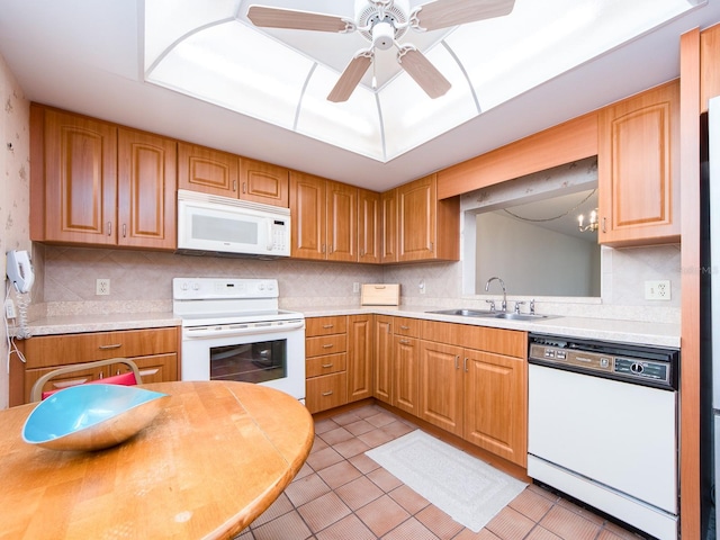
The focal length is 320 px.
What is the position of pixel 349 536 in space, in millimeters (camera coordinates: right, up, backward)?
(-49, -1221, -1467)

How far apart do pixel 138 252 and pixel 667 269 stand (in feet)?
11.5

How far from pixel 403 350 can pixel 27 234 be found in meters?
2.57

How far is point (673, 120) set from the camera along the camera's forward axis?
1.61 m

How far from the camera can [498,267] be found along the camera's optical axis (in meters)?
4.33

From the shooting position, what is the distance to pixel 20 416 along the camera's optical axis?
0.90 m

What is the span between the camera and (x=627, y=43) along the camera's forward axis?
140 centimetres

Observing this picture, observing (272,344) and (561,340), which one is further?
(272,344)

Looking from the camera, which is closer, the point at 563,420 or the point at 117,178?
the point at 563,420

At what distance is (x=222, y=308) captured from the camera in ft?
8.77

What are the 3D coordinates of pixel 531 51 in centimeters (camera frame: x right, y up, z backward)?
(91, 117, -170)

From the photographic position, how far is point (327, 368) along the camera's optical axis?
2.70 metres

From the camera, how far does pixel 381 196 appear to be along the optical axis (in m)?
3.54

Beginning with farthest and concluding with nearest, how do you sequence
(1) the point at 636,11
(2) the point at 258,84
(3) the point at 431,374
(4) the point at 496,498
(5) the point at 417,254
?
(5) the point at 417,254
(3) the point at 431,374
(2) the point at 258,84
(4) the point at 496,498
(1) the point at 636,11

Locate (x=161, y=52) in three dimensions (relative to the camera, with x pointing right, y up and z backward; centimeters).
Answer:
(-102, 112, -164)

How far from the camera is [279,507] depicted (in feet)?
5.41

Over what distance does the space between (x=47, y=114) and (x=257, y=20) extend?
1.70m

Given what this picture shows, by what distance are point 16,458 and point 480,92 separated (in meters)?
2.43

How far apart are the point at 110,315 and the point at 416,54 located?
2474 millimetres

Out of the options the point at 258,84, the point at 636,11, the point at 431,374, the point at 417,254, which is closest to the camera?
the point at 636,11

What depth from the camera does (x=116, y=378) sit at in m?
1.26

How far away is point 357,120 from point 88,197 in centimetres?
190

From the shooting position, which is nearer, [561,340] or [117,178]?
[561,340]
